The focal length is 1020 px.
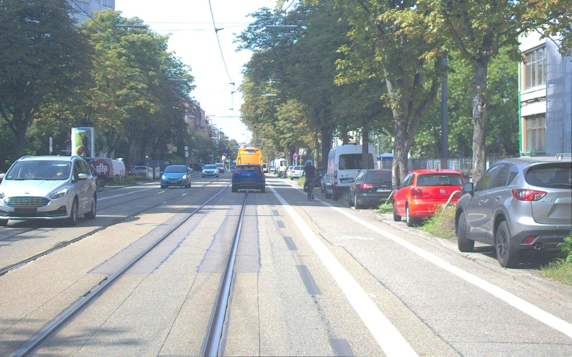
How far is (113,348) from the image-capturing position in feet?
26.9

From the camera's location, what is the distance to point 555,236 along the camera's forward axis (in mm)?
14655

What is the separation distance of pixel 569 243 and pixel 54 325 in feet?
26.8

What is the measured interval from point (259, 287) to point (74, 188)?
41.6 feet

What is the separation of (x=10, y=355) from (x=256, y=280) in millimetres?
5214

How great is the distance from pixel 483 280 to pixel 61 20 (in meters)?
45.6

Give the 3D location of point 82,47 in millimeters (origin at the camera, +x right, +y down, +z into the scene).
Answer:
(-10513, -6606, 53085)

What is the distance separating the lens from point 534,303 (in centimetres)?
1138

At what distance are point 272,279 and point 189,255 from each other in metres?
3.27

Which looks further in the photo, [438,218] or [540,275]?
[438,218]

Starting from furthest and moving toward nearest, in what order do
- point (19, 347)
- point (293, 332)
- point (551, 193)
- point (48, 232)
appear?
point (48, 232) → point (551, 193) → point (293, 332) → point (19, 347)

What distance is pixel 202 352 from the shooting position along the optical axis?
26.2 feet

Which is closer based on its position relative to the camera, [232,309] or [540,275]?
[232,309]

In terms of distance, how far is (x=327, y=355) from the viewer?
7.97 m

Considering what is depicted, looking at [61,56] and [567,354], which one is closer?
[567,354]

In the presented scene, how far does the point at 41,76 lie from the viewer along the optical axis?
51.6 metres

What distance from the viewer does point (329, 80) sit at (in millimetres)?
52109

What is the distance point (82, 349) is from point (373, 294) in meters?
4.50

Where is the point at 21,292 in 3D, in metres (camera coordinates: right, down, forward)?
(-2.94, 1.31, 11.41)

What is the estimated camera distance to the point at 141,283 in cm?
1240

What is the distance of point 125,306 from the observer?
10562 millimetres

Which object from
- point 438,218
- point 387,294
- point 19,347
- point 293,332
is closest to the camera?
point 19,347

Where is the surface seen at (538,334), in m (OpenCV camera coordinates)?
(2.31, 1.44, 9.28)
